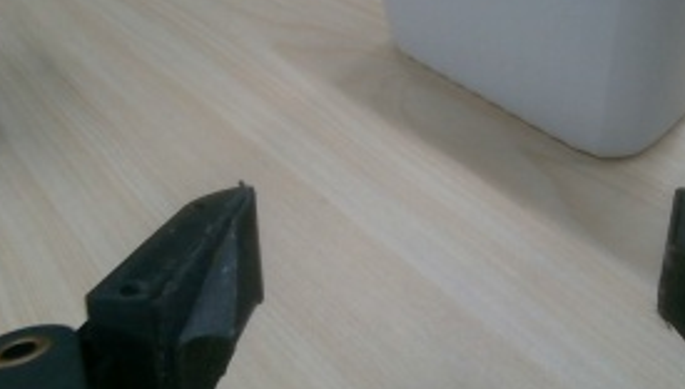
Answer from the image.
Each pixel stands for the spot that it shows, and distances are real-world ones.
Straight-line distance, the point at 457,36 to the point at 479,3?
25 mm
The point at 479,3 or the point at 594,350, farther from camera?
a) the point at 479,3 b) the point at 594,350
a
Next: the point at 364,250 or the point at 638,38, which is closer to the camera?
a) the point at 364,250 b) the point at 638,38
b
For this photo, is the point at 419,285 or the point at 457,36 closer to the camera?
a) the point at 457,36 b) the point at 419,285
b
does the camera sit more than 430 mm from the point at 534,150
a) No b) Yes
a
